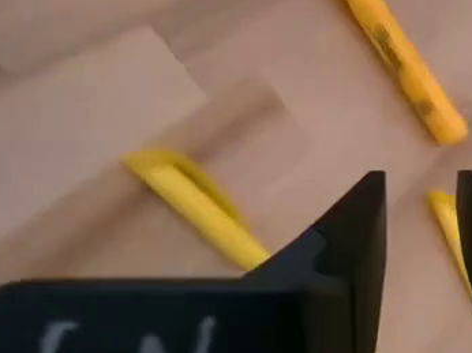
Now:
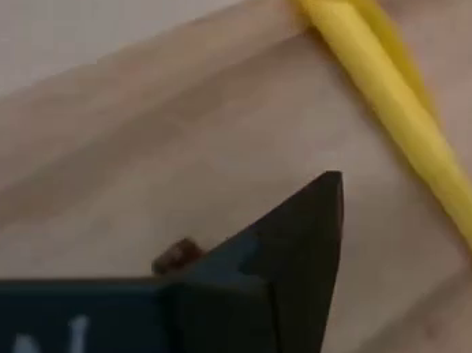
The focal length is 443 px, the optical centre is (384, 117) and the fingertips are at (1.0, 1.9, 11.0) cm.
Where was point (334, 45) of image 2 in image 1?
[165, 196]
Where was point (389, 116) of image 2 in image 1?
[212, 236]
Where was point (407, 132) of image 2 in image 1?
[227, 245]
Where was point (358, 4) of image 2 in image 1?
[177, 165]
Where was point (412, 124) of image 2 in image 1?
[229, 239]
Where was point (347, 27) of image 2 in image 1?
[171, 185]
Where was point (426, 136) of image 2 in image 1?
[242, 246]
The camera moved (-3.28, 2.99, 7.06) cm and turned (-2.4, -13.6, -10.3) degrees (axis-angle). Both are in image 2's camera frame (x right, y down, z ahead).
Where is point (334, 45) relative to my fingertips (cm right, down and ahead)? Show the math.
Same point in image 1: (165, 196)
Lens distortion: small
Corrected for the turn = (165, 196) rotated by (2.4, 13.6, 10.3) degrees = (277, 143)
Parallax in y = 143 − 45 = 98 px
Pixels from centre = 143 − 117 = 26 px
Depth = (focal length × move down − pixels from centre × move ahead) ÷ parallax = (443 × 2.99 − 26 × 7.06) ÷ 98 = (1324.57 − 183.56) ÷ 98 = 1141.01 ÷ 98 = 11.6 cm
Right of the camera = (x − centre x) × depth ÷ focal length = (334 − 384) × 11.6 ÷ 443 = -1.3 cm
Down from the camera = (y − centre y) × depth ÷ focal length = (45 − 117) × 11.6 ÷ 443 = -1.9 cm
Offset = (right, down, depth) − fingertips = (-1.3, -1.9, 11.6) − (1.0, 1.9, 11.0) = (-2.3, -3.8, 0.6) cm
Is that point where the fingertips would close? no
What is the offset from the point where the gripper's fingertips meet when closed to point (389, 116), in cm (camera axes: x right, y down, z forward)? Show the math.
Same point in image 1: (212, 236)
Lens distortion: small
Corrected for the turn = (212, 236) rotated by (2.4, 13.6, 10.3) degrees = (310, 188)
Parallax in x = 310 − 389 = -79 px
Pixels from centre = 310 − 384 = -74 px
Depth = (focal length × move right − pixels from centre × move ahead) ÷ parallax = (443 × (-3.28) − (-74) × 7.06) ÷ (-79) = (-1453.04 − (-522.44)) ÷ (-79) = -930.6 ÷ (-79) = 11.8 cm
Right of the camera = (x − centre x) × depth ÷ focal length = (389 − 384) × 11.8 ÷ 443 = 0.1 cm
Down from the camera = (y − centre y) × depth ÷ focal length = (116 − 117) × 11.8 ÷ 443 = 0.0 cm
Offset = (right, down, depth) − fingertips = (0.1, 0.0, 11.8) − (1.0, 1.9, 11.0) = (-0.9, -1.9, 0.8) cm
Is that point where the fingertips would close? maybe
